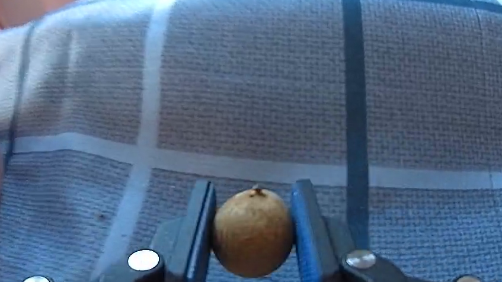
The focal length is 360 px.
Query: Dragging the blue checked cloth at [471, 129] to the left in the image: away from the centre or toward the centre?
[A] toward the centre
[B] away from the centre
Result: A
Query: Which side of the image centre has room free of the blue checked cloth at [471, 129], right or left?
[A] right
[B] left
Result: B
